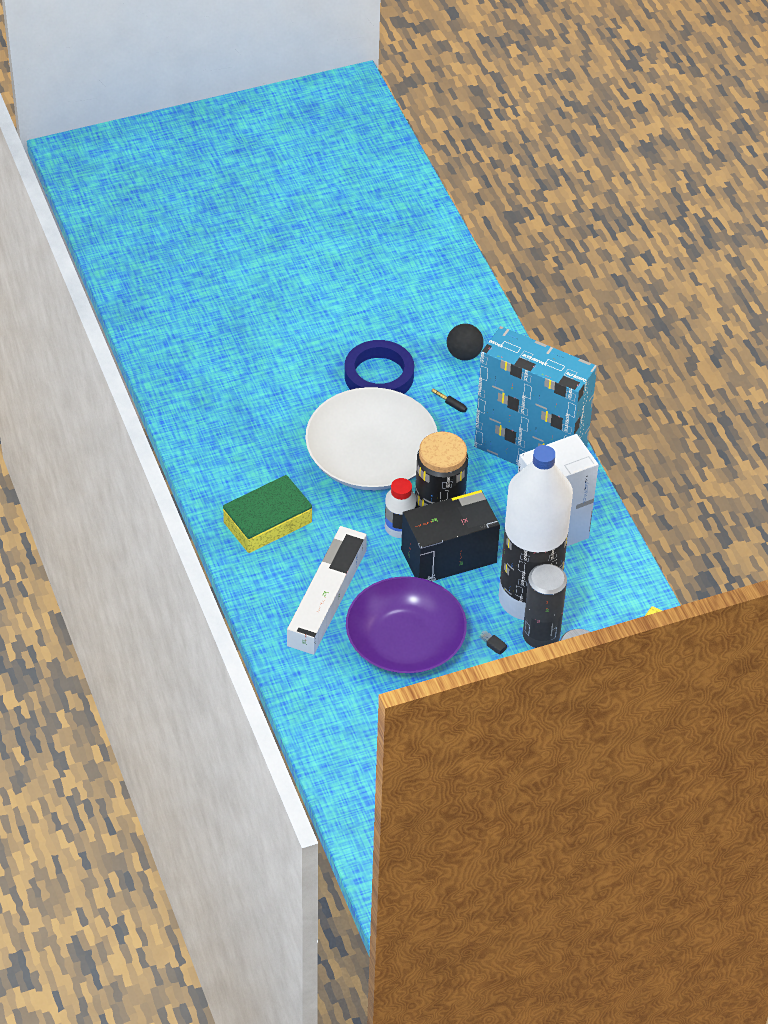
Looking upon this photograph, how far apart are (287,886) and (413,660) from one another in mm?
543

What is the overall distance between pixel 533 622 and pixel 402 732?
73.0cm

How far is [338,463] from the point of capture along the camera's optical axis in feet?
12.66

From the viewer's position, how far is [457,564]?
371.8 cm

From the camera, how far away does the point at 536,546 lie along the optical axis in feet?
11.67

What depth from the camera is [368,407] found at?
3.91 meters

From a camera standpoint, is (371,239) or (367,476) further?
(371,239)

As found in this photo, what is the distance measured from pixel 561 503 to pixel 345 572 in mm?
354

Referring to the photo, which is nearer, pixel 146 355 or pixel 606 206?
pixel 146 355

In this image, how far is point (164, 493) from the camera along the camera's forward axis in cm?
335.4

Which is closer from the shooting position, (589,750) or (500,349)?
(589,750)

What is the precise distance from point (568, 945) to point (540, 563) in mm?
523

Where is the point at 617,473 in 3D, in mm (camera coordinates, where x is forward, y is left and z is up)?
(4898, -440, 73)

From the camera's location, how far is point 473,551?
3709 millimetres

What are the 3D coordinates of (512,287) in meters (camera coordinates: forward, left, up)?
(5.206, -0.257, 0.449)

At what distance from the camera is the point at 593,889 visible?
11.003 feet

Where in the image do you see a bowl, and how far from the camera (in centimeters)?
(368,437), 389.5 centimeters

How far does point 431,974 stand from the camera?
3.37m
